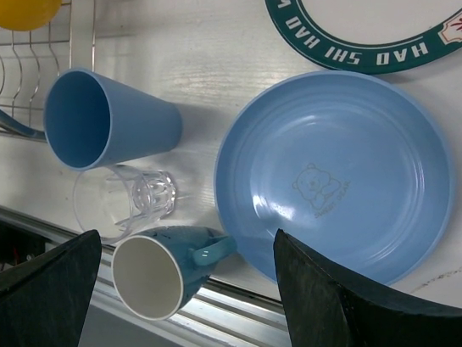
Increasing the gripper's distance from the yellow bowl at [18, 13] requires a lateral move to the right.
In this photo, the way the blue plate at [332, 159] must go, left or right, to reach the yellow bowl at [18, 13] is left.
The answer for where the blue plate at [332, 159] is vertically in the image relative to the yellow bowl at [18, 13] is down.
